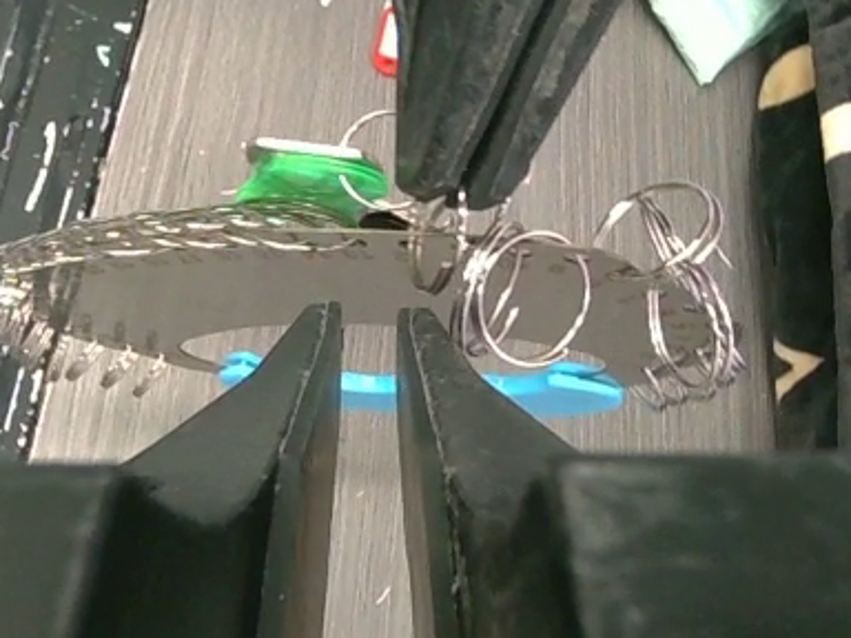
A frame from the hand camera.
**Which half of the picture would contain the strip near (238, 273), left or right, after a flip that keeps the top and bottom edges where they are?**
right

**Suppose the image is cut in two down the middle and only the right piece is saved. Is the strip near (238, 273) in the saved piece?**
no

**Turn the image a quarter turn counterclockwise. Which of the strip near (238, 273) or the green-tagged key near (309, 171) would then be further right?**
the strip

